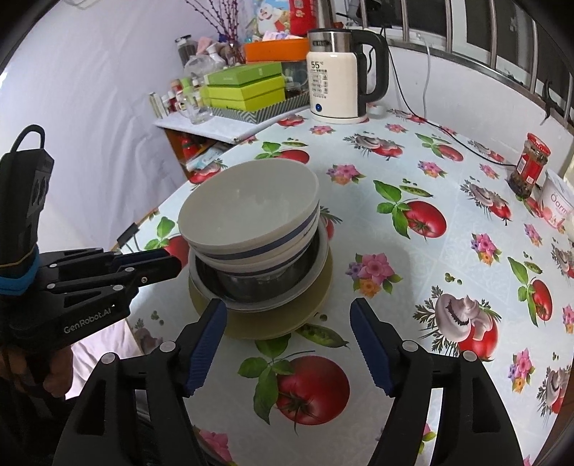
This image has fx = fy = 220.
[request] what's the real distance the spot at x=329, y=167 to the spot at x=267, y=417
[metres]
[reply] 0.353
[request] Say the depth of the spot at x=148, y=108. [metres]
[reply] 0.789
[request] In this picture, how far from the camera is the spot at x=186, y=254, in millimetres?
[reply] 278
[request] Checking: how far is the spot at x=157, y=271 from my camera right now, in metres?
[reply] 0.142
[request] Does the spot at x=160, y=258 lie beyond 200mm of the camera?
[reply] No
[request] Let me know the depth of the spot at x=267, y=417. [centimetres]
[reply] 14.5
